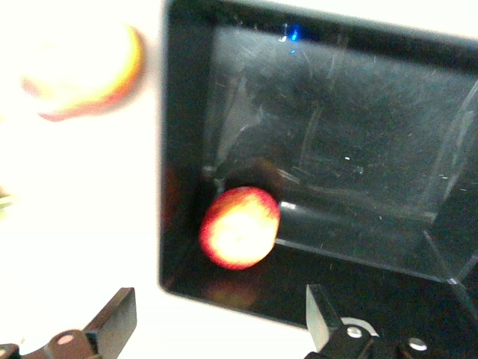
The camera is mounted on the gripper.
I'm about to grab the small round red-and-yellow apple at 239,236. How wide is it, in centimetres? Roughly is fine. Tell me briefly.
The physical width of the small round red-and-yellow apple at 239,236 comes out to 7cm.
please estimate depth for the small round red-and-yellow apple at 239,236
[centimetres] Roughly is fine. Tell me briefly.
Along the camera's viewing axis, the small round red-and-yellow apple at 239,236 is 27cm out.
